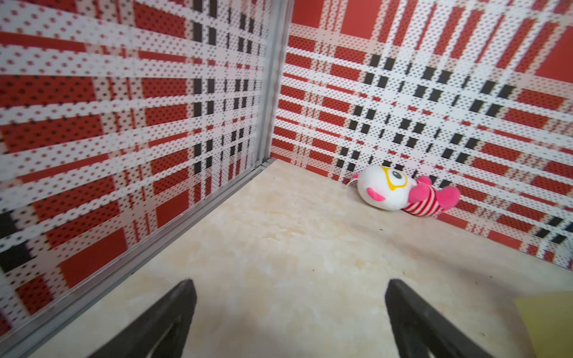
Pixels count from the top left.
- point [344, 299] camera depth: 25.4 centimetres
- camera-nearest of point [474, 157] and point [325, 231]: point [325, 231]
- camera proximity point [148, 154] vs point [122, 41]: point [122, 41]
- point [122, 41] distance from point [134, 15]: 2.9 centimetres
